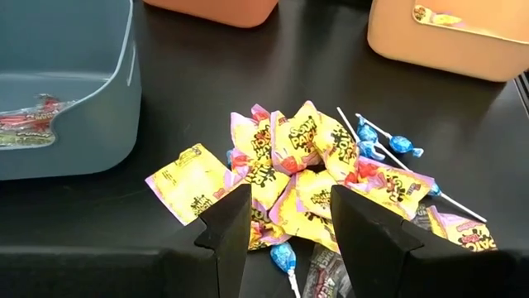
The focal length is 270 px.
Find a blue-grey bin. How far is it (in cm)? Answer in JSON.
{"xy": [69, 57], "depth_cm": 33.4}
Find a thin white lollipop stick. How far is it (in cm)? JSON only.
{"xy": [386, 135], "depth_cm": 34.9}
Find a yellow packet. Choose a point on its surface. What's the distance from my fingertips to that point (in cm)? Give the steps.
Where the fingertips would meet: pixel (291, 198), depth ≈ 11.0 cm
Yellow packet: pixel (193, 181), depth ≈ 27.6 cm
Forward = object depth - fingertip depth = 27.6 - 11.0 = 16.6 cm
Right of the fingertips ≈ -8.6 cm
Down from the fingertips ≈ 1.2 cm
Straight-line distance = √(forward² + right² + down²) = √(16.6² + (-8.6)² + 1.2²) = 18.7 cm
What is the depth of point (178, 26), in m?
0.460
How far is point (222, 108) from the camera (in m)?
0.357
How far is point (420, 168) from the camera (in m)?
0.327
